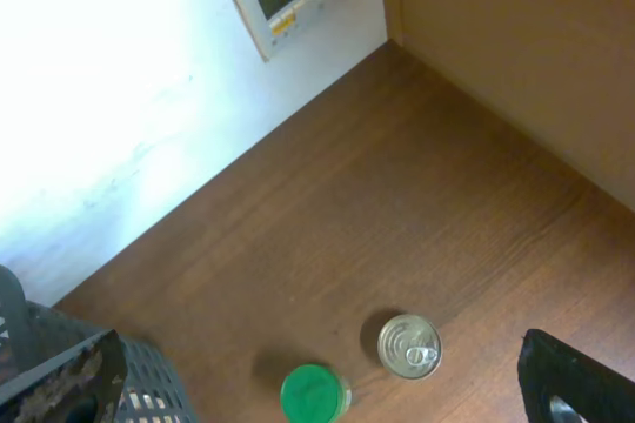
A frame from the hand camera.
Would pushing the tin can at (408, 346) to the right, as seen from the camera, move it toward the green-lidded jar at (309, 394)?
no
An arrow drawn on the photo from the tin can at (408, 346) to the green-lidded jar at (309, 394) points which way horizontally, left or right?
left
